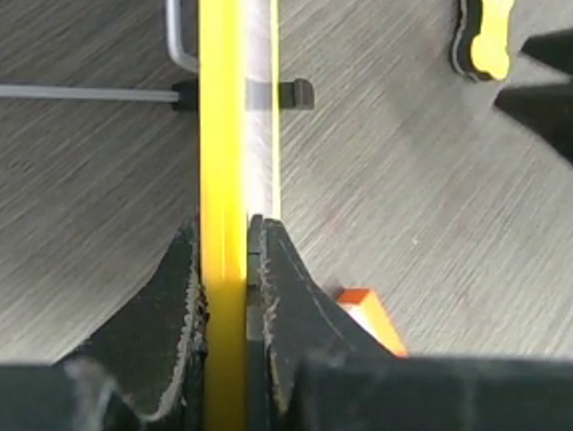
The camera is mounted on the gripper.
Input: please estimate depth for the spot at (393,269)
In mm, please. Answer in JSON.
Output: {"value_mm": 469}
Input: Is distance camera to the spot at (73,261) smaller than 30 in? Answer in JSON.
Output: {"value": true}
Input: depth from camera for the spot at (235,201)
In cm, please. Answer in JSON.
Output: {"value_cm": 11.4}
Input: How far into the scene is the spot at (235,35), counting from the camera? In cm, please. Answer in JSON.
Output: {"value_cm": 11.1}
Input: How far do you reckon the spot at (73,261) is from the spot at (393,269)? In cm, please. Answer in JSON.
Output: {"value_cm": 20.1}
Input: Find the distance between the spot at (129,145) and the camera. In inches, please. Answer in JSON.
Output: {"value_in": 14.1}
